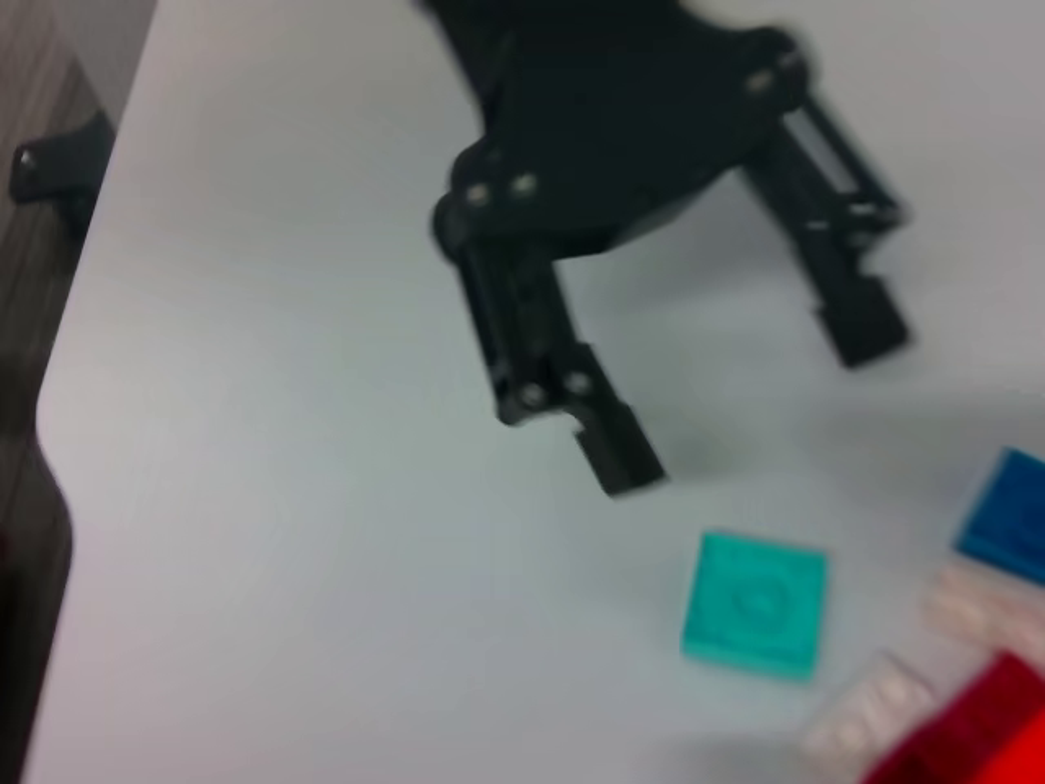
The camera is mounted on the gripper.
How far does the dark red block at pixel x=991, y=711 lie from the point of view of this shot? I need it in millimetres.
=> approximately 223 mm
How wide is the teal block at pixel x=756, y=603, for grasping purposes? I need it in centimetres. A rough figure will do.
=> approximately 3 cm
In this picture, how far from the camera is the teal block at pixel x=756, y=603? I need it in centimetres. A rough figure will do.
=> approximately 24 cm
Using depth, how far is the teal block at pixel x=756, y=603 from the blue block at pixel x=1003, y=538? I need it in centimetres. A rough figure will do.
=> approximately 6 cm
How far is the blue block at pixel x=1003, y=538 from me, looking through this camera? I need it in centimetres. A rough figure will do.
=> approximately 24 cm
